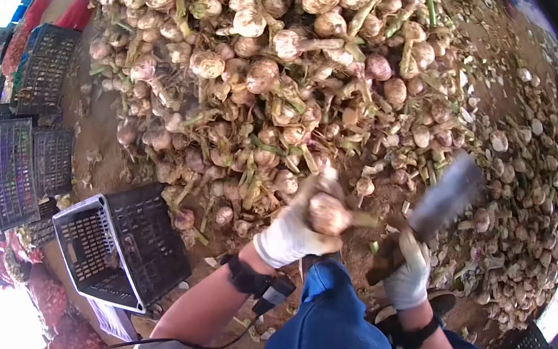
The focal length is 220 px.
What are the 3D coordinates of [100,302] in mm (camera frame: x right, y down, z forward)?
(-597, 418, 465)

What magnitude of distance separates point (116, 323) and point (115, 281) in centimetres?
15.1

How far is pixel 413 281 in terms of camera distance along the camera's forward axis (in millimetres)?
227

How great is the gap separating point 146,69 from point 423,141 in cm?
60.0

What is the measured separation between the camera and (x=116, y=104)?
19.81 inches

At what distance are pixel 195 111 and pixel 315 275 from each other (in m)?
0.39

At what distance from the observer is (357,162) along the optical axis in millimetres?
499

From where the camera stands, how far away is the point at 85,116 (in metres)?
0.61

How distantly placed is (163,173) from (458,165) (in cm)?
59.5

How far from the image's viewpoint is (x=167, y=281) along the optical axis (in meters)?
0.47

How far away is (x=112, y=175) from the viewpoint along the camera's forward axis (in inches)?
24.45

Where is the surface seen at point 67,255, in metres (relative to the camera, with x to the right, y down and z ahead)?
(-0.695, 0.245, 0.438)

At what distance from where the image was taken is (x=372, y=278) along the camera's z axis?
1.018ft

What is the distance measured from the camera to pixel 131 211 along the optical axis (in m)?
0.42

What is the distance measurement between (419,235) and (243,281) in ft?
0.83

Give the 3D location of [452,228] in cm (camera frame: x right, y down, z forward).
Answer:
(45.8, 12.0, 43.1)

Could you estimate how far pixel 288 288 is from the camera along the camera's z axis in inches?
10.91
